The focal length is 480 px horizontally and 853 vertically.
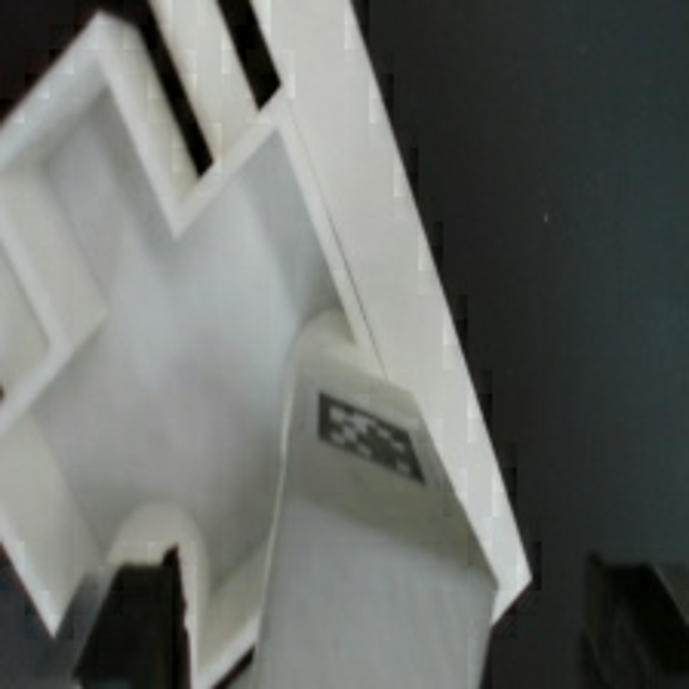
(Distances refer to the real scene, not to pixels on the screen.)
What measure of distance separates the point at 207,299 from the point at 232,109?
38mm

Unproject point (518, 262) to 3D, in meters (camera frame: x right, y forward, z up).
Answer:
(0.057, 0.165, 0.015)

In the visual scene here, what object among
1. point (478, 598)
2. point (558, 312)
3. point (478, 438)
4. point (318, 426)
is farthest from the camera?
point (558, 312)

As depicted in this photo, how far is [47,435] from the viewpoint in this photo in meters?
0.155

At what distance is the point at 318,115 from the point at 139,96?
0.046 metres

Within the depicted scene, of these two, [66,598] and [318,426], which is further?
[66,598]

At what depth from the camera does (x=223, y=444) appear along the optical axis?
6.37 inches

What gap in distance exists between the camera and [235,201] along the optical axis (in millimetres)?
151

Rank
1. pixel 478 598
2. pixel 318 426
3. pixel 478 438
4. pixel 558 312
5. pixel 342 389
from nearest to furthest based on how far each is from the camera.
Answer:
pixel 478 598, pixel 318 426, pixel 342 389, pixel 478 438, pixel 558 312

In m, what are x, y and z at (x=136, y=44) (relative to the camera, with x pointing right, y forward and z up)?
(-0.060, 0.137, 0.047)

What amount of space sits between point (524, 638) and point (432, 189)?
0.105 m

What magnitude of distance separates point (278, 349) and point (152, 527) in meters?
0.050

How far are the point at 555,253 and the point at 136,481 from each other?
0.481 feet

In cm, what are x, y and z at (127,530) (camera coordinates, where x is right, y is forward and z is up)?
(-7.0, 15.5, -3.4)

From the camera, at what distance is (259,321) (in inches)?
6.18

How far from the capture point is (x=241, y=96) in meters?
0.133

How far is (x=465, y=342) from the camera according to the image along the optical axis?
16.7 centimetres

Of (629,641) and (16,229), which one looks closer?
(629,641)

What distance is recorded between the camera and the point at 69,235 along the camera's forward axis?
0.145m

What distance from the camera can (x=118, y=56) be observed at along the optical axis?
0.397ft

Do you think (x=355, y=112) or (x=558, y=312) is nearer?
(x=355, y=112)

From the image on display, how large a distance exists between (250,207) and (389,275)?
0.048m

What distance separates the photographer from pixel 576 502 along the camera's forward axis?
0.595 feet
